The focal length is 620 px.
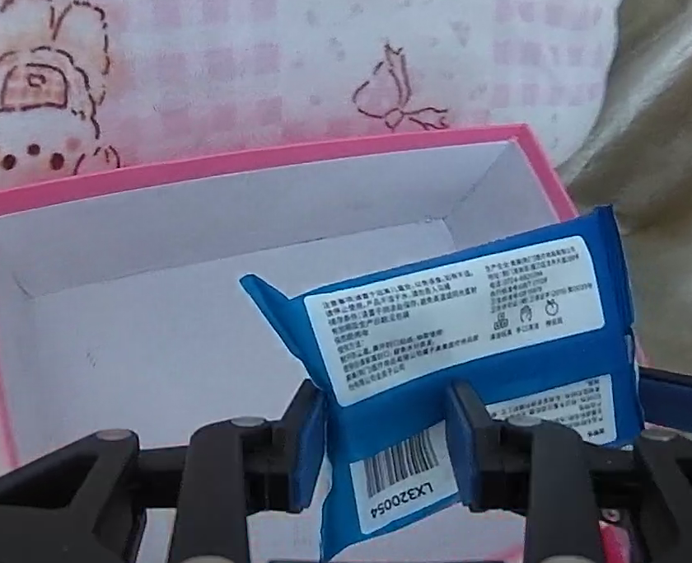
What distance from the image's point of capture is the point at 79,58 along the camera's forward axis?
0.858 ft

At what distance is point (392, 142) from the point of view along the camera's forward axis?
11.76 inches

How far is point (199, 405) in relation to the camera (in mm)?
320

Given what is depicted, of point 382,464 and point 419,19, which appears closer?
point 382,464

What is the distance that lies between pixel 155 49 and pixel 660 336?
0.57m

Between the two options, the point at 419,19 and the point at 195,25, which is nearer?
the point at 195,25

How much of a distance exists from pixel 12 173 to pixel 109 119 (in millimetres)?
56

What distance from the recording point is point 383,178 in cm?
33.0

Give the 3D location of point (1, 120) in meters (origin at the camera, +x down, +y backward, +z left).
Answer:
(-0.074, -0.253, 0.165)

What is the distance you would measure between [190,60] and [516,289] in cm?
21.2

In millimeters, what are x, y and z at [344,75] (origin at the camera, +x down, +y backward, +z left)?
(-115, -332, 2)

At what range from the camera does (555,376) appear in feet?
0.54

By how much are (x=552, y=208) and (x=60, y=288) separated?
0.28m

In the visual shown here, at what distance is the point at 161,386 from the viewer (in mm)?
318

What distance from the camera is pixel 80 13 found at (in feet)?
0.83

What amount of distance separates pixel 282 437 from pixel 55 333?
251 millimetres

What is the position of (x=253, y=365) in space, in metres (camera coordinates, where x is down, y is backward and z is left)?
(0.046, -0.337, 0.051)

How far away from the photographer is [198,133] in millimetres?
310

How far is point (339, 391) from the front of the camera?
143 millimetres

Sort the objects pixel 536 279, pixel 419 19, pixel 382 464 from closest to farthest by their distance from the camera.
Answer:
pixel 382 464, pixel 536 279, pixel 419 19

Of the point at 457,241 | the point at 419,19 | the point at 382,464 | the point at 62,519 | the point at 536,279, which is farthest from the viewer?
the point at 457,241

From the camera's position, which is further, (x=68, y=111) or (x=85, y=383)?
(x=85, y=383)

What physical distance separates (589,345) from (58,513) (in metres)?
0.15
